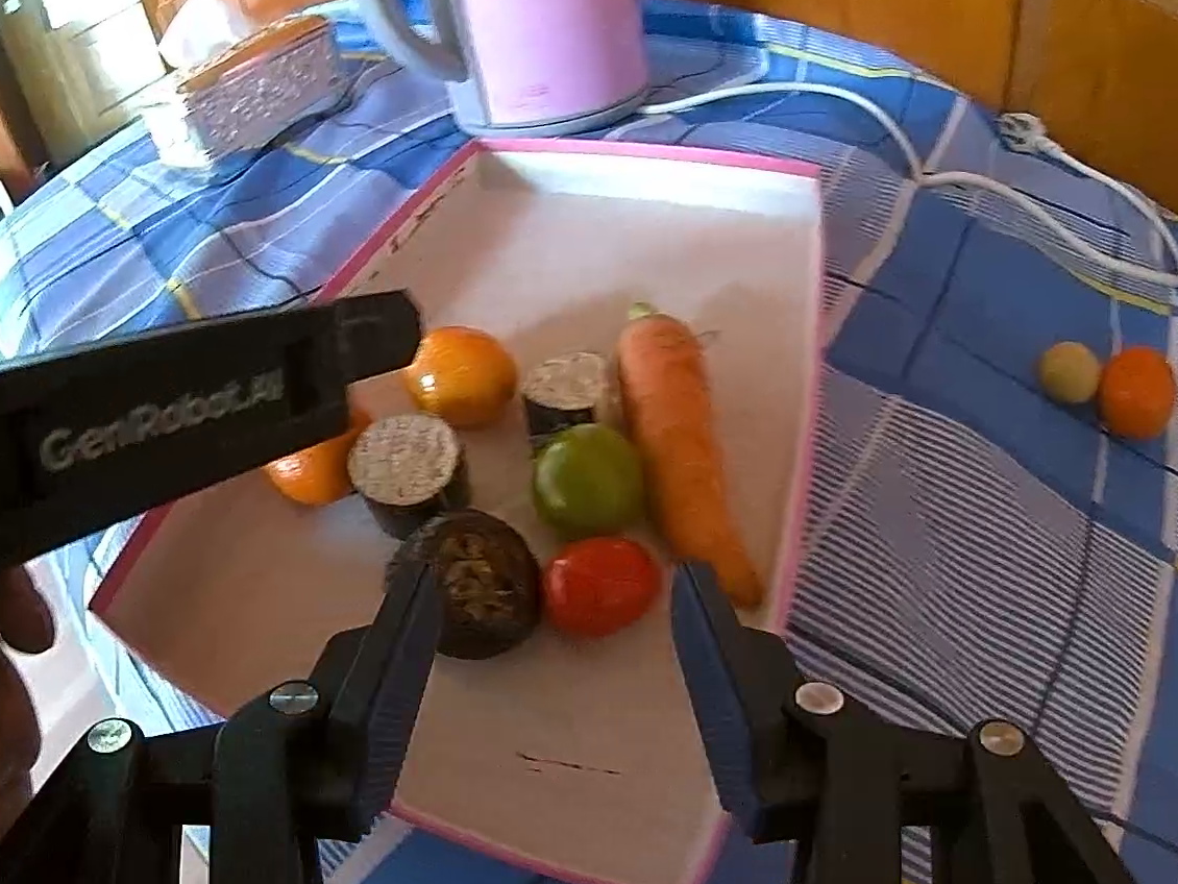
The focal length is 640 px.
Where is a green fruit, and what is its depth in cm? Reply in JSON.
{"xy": [587, 477], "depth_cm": 17.0}
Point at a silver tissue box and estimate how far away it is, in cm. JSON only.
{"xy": [261, 94], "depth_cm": 45.0}
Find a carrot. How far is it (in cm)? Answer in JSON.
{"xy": [684, 448], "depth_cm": 17.7}
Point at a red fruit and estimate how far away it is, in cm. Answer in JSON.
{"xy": [604, 584], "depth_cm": 15.4}
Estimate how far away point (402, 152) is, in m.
0.406
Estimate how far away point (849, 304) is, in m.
0.249
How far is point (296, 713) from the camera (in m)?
0.070
